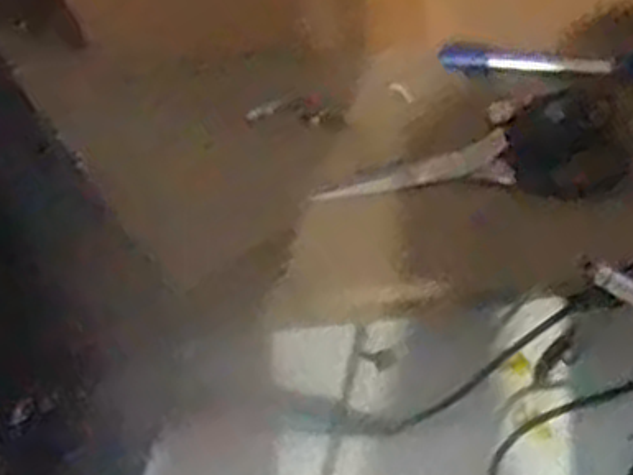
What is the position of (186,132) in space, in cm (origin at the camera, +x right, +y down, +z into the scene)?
(-6.5, -5.4, 64.0)

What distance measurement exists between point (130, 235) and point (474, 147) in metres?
0.181

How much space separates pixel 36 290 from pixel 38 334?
0.072 feet

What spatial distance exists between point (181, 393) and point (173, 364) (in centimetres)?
1.6

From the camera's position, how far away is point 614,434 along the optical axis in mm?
619

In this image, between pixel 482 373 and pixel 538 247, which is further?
pixel 482 373

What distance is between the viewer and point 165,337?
63.7 cm

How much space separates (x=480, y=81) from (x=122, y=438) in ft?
0.841

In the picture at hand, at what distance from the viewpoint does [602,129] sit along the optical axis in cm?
60.5

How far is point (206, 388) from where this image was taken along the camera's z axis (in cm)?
63.7

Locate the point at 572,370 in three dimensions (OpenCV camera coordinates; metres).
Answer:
(0.140, 0.073, 0.639)

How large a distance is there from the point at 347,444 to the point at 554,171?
7.20 inches

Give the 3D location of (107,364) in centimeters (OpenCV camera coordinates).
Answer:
(-10.2, 6.4, 62.6)

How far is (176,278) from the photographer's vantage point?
642mm

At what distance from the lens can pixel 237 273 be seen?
0.647 metres

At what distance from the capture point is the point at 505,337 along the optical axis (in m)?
0.653

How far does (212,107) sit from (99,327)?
12.6cm

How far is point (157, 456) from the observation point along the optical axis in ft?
2.043

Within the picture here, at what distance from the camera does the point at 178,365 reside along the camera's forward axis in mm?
637
